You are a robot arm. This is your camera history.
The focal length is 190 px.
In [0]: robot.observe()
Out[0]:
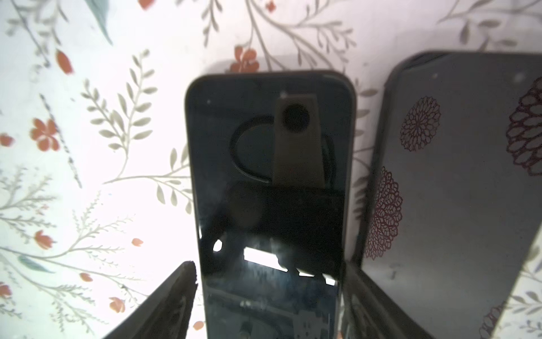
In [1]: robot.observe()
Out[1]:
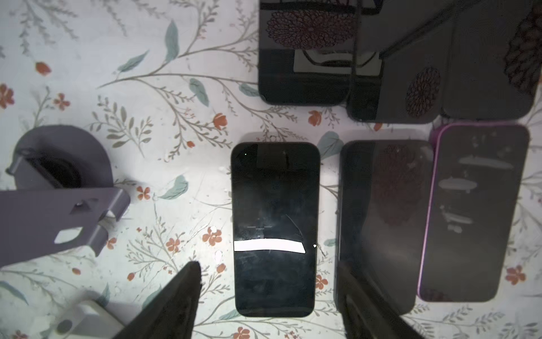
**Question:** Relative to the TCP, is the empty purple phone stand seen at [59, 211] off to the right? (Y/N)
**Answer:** N.

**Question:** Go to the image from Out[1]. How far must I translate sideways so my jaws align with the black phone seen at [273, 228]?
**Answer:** 0.6 centimeters to the right.

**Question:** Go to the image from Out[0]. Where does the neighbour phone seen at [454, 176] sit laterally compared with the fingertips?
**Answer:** 7.9 centimeters to the right.

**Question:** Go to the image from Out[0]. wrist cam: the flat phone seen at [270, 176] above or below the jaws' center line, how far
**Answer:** 4.7 centimeters up.

